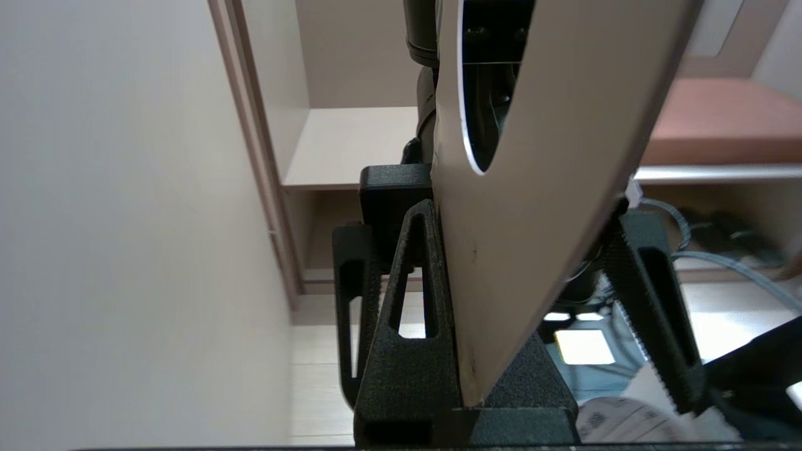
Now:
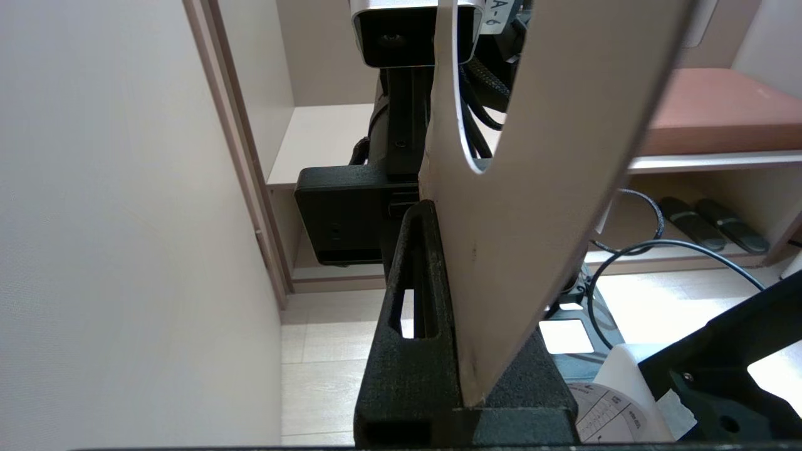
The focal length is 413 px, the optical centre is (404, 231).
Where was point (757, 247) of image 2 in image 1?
[774, 261]
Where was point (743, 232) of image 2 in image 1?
[760, 245]
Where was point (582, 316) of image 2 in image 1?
[602, 327]
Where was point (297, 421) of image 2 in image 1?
[306, 423]
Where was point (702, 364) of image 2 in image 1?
[744, 382]
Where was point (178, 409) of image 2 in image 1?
[195, 408]
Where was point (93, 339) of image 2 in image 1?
[118, 336]
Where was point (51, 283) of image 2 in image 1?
[82, 280]
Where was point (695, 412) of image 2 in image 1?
[741, 431]
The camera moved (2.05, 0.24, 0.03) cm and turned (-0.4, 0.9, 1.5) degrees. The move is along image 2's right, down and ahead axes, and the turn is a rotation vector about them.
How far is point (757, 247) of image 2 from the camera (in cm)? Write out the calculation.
Match in image 1: (774, 261)
Lens distortion: small
Without the rotation = (774, 261) rotated by (0.4, -0.9, -1.5) degrees = (763, 248)
Disparity in x = 763 - 757 = 6 px, too small to triangulate
Estimated depth: about 133.8 cm
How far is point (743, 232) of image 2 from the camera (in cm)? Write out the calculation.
Match in image 1: (760, 245)
Lens distortion: small
Without the rotation = (760, 245) rotated by (0.4, -0.9, -1.5) degrees = (749, 233)
Disparity in x = 749 - 743 = 6 px, too small to triangulate
Estimated depth: about 137.7 cm
